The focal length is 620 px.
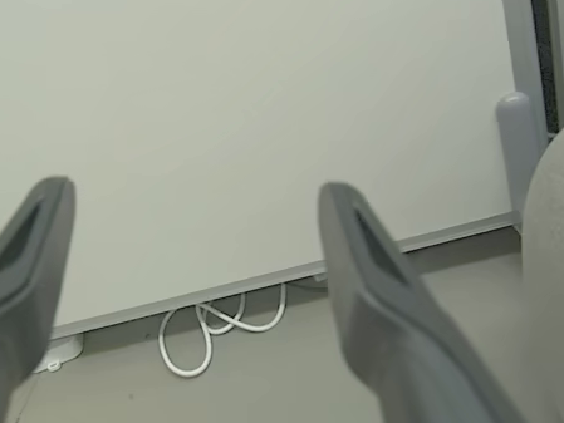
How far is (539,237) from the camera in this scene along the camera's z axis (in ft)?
1.627

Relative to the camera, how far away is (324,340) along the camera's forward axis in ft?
2.802

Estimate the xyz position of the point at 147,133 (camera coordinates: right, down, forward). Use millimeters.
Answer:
(-167, -96, 744)

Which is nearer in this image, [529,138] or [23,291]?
[23,291]

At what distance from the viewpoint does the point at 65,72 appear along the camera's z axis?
69.6cm

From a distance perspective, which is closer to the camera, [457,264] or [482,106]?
[482,106]

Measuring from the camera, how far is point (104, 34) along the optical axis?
676 mm

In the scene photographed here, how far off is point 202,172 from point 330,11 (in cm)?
25.0

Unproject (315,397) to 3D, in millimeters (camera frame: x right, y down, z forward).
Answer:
(38, 225, 776)

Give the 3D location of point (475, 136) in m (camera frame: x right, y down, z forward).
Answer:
(0.231, -0.093, 0.777)

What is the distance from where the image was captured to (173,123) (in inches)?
29.09

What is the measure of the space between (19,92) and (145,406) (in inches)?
17.55

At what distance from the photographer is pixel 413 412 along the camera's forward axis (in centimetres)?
7.2

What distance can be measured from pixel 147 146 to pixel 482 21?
1.360 ft

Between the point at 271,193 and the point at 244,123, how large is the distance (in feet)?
0.344

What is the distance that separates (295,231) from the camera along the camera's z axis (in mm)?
833

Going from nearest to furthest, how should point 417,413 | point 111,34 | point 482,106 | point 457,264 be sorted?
point 417,413 → point 111,34 → point 482,106 → point 457,264

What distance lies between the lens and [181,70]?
70.5cm

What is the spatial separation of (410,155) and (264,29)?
242mm

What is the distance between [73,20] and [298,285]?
509 millimetres

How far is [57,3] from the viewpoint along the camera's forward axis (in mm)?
654

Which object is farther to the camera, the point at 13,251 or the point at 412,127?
the point at 412,127

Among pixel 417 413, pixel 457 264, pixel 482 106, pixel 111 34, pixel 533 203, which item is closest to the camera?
pixel 417 413
